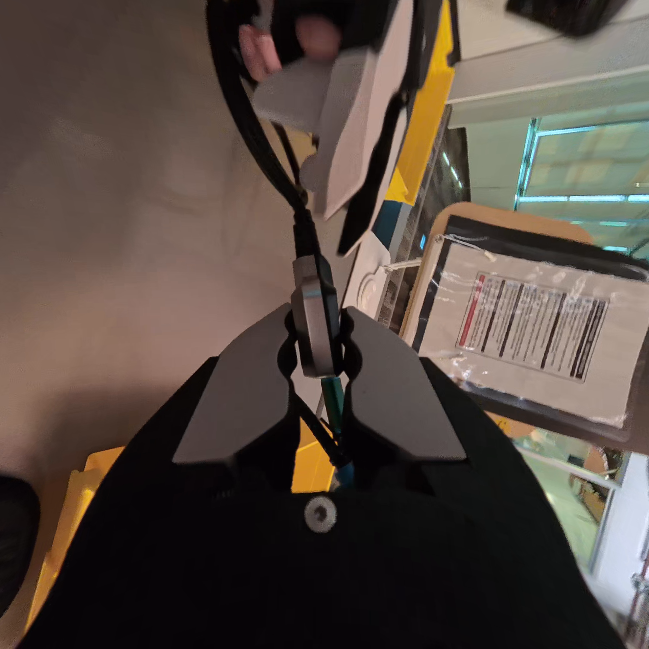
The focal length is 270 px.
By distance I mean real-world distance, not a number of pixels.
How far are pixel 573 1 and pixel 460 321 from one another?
35.7cm

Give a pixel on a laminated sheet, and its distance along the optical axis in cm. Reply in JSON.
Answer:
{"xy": [526, 316], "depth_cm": 41.5}

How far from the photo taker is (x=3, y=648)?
0.21m

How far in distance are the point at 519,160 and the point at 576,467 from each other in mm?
3948

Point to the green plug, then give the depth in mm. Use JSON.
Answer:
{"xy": [332, 397], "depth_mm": 126}

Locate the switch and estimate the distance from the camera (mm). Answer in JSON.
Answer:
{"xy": [311, 281], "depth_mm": 108}

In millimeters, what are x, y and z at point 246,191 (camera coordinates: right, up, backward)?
(-82, 139, -286)

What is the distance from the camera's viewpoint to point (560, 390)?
1.305 ft

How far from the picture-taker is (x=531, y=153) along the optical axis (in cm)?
367.7

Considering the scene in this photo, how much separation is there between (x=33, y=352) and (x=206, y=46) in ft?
0.87

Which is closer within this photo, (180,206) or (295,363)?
(295,363)

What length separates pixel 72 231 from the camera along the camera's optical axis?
0.603ft

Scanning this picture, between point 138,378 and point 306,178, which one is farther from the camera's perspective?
point 138,378

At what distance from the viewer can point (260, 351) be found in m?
0.10

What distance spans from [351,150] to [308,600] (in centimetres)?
12.5

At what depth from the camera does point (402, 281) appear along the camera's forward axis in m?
3.04

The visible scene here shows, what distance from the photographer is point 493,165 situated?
158.00 inches

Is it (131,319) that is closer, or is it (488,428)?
(488,428)

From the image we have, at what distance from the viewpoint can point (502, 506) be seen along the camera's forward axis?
0.06m

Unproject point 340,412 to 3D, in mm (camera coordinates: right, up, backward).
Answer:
(7, -40, -124)
